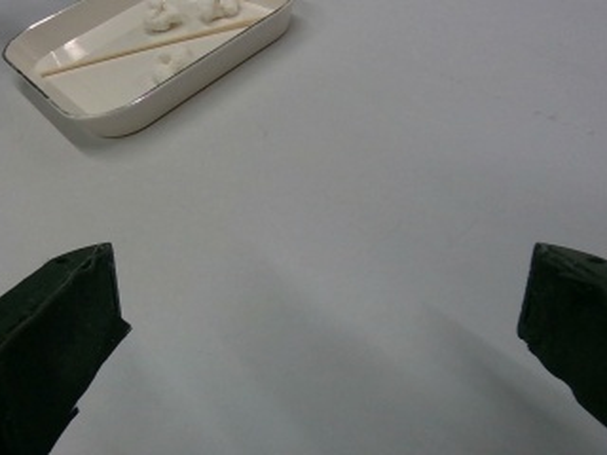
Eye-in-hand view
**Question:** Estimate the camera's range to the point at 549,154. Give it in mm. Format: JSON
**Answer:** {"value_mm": 156}

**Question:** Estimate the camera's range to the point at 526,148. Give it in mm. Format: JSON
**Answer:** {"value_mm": 160}

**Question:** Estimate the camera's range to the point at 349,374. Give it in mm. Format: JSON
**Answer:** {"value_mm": 117}

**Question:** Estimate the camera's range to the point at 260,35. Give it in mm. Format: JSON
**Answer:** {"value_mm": 222}

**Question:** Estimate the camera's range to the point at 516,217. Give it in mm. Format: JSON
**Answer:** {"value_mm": 141}

